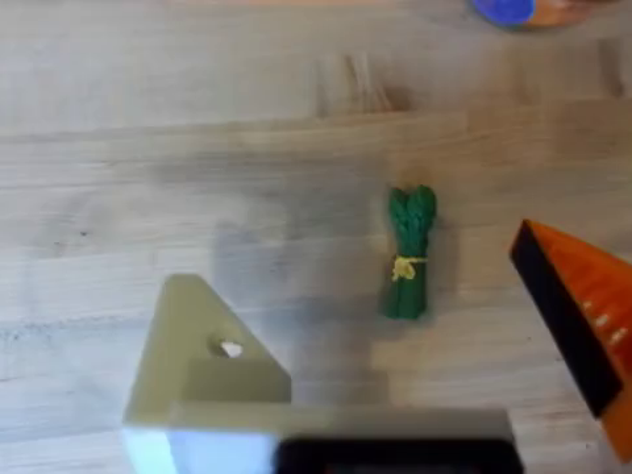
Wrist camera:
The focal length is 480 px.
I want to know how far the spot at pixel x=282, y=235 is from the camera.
359 mm
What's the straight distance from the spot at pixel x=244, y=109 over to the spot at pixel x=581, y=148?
266 mm
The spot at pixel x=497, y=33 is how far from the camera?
386 mm
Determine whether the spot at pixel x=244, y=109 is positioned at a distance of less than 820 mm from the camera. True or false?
true
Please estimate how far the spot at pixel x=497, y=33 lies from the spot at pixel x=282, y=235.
230 mm
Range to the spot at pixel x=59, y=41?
344 mm
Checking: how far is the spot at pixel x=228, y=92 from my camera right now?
359 mm
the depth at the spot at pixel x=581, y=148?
392 mm
